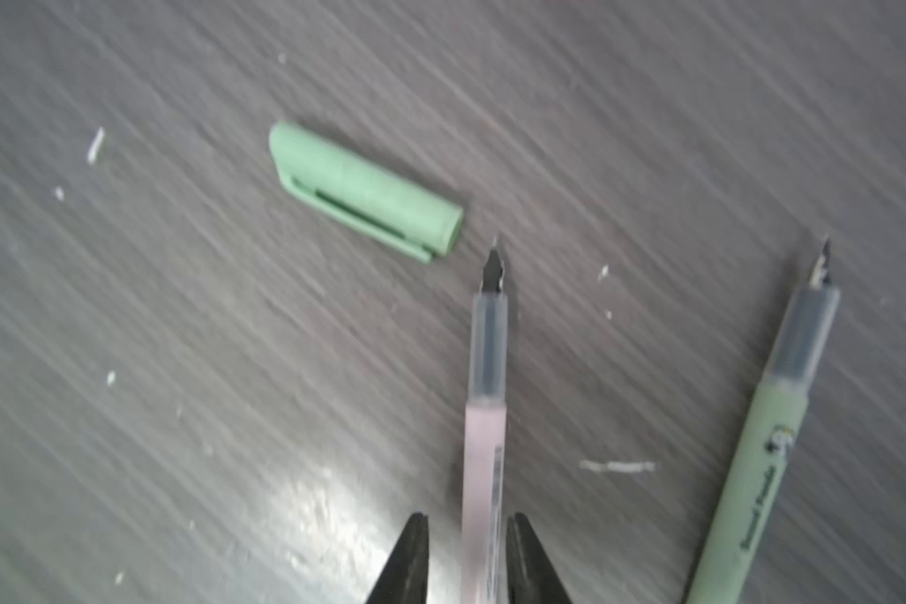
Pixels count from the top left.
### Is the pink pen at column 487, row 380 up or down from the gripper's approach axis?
up

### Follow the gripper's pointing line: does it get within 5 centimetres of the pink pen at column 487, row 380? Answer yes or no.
yes

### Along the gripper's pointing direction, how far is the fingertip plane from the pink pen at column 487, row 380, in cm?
2.4

